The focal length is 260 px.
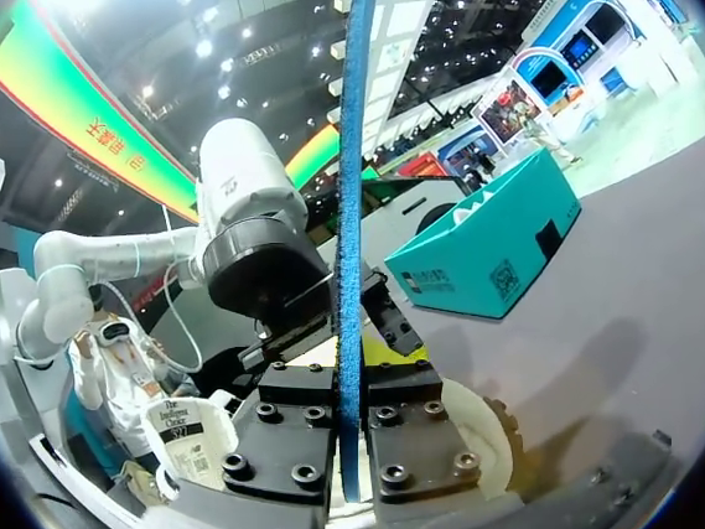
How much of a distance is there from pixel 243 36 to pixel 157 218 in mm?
5014

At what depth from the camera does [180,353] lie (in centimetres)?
226.6

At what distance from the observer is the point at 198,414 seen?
124 mm

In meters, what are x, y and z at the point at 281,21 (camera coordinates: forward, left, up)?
(3.436, 1.437, 4.850)

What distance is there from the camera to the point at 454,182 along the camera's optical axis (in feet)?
9.481

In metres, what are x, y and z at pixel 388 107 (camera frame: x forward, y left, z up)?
(6.645, -1.069, 4.578)

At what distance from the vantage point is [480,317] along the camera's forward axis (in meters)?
0.355

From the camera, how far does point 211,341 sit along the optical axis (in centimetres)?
242.6

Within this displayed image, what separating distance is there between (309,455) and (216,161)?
28.6 cm

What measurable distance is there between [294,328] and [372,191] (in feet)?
8.944

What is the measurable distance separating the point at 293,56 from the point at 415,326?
6375 mm

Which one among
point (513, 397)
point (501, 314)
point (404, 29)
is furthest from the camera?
point (404, 29)

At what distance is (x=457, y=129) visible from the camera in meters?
6.639

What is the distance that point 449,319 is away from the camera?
0.436m

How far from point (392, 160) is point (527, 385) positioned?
24.571ft

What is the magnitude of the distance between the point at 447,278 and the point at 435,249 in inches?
2.12

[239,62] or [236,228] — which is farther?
[239,62]

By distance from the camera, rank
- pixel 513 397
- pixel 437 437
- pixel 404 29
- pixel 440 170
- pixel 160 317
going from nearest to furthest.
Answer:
1. pixel 437 437
2. pixel 513 397
3. pixel 160 317
4. pixel 404 29
5. pixel 440 170

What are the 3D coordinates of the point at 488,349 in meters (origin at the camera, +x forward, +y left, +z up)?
(0.268, -0.159, -0.103)

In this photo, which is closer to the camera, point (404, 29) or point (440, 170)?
point (404, 29)

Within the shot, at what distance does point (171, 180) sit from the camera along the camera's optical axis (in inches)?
192.07

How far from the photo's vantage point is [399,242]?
272.4cm

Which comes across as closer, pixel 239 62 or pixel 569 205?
pixel 569 205
